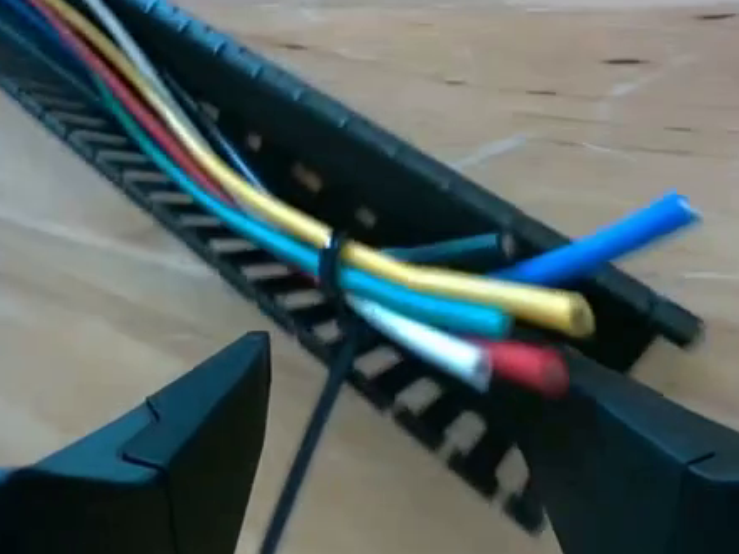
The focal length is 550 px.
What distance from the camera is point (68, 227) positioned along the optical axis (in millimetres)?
228

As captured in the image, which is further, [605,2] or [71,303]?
[71,303]

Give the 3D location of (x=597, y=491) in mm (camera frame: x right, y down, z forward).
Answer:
(31, 29, 76)

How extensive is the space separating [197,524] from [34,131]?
0.236 m

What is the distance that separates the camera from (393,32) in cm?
15.8

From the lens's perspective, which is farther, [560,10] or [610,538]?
[560,10]

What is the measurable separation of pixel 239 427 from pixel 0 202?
0.238m

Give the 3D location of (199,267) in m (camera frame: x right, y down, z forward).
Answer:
(-0.061, -0.003, 0.194)

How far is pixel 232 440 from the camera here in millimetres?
78

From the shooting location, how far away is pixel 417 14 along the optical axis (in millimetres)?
155

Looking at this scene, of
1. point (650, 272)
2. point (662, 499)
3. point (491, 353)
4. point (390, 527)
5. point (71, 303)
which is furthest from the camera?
point (71, 303)

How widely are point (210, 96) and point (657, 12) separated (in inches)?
4.63

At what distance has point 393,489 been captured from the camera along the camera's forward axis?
0.160 metres

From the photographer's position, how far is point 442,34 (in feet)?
0.496

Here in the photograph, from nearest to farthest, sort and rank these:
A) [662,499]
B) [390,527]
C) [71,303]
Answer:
[662,499] → [390,527] → [71,303]

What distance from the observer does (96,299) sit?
0.219 m

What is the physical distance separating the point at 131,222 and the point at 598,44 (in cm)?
17.1

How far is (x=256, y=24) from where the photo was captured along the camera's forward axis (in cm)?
18.1

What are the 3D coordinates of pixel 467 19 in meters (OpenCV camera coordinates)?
(0.027, -0.070, 0.148)

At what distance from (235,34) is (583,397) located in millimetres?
165

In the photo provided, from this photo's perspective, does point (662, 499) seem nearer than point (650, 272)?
Yes

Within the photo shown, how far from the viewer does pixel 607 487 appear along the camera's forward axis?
73 millimetres
